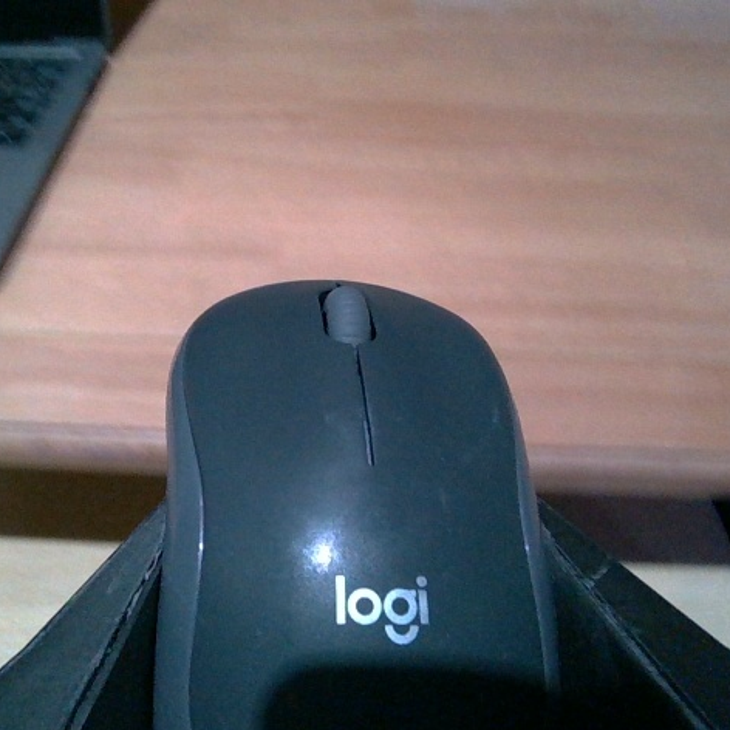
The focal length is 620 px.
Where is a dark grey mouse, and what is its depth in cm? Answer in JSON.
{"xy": [356, 591], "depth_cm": 7.3}
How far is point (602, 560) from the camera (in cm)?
8.0
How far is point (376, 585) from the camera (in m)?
0.073
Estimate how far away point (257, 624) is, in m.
0.072
